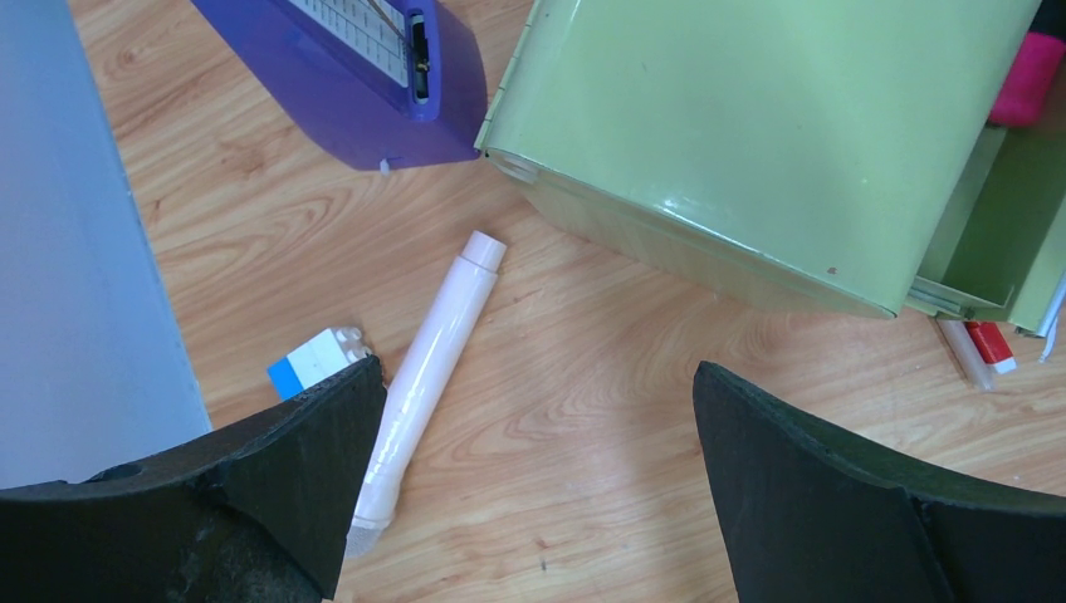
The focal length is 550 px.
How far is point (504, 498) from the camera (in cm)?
37.7
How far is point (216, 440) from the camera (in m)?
0.090
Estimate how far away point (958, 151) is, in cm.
17.0
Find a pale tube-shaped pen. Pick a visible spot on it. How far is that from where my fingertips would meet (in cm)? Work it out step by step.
Where the fingertips would meet: at (537, 370), depth: about 14.9 cm
Pale tube-shaped pen: at (431, 358), depth: about 36.0 cm
Forward = object depth - fingertip depth = 36.0 - 14.9 = 21.1 cm
Right of the fingertips: about -7.2 cm
Down from the fingertips: about 1.7 cm
Straight-line distance = sqrt(forward^2 + right^2 + down^2) = sqrt(21.1^2 + (-7.2)^2 + 1.7^2) = 22.4 cm
